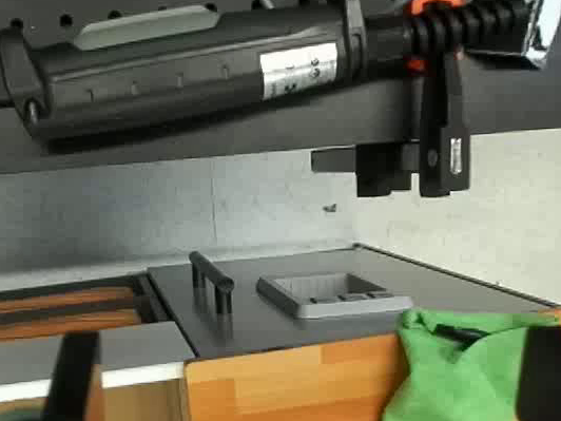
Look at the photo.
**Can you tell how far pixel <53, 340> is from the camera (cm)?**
65.4 cm

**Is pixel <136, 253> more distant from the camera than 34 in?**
yes

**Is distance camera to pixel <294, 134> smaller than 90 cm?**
yes

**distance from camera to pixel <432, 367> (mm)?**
572 mm

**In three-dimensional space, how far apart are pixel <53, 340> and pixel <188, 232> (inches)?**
19.1 in

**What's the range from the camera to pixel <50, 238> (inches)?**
42.7 in

